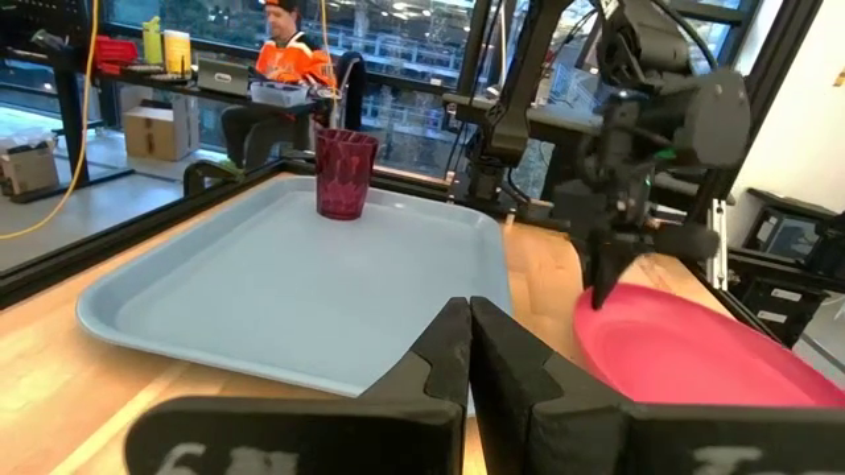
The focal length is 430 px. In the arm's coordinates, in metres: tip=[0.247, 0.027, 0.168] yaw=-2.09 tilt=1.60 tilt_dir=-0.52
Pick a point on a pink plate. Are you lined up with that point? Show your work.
Pink plate: pixel (667, 350)
Going straight down, the gripper lands: below the image
Gap right in the image: about 0.282 m
Gap up in the image: about 0.295 m
Image right, in the arm's axes = (cos(yaw), sin(yaw)) = (cos(-2.09), sin(-2.09)) = (-0.496, -0.868)
Image up, in the arm's axes = (-sin(yaw), cos(yaw)) = (0.868, -0.496)
Move = gap right * image right + gap up * image up = 0.282 * (-0.496, -0.868) + 0.295 * (0.868, -0.496) = (0.116, -0.391) m
Target = tip + move = (0.247, 0.027) + (0.116, -0.391) = (0.363, -0.364) m
Length of the move = sqrt(0.116^2 + (-0.391)^2) = 0.408 m
Lined up (within 0.02 m)? 0.408 >= 0.02, so no
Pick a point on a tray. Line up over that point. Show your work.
Tray: pixel (288, 296)
Going straight down, the gripper lands: below the image
Gap right in the image: about -0.118 m
Gap up in the image: about 0.289 m
Image right, in the arm's axes = (cos(yaw), sin(yaw)) = (cos(-2.09), sin(-2.09)) = (-0.496, -0.868)
Image up, in the arm's axes = (-sin(yaw), cos(yaw)) = (0.868, -0.496)
Move = gap right * image right + gap up * image up = -0.118 * (-0.496, -0.868) + 0.289 * (0.868, -0.496) = (0.309, -0.041) m
Target = tip + move = (0.247, 0.027) + (0.309, -0.041) = (0.556, -0.014) m
Length of the move = sqrt(0.309^2 + (-0.041)^2) = 0.312 m
Lined up before moving (within 0.02 m)? 0.312 >= 0.02, so no
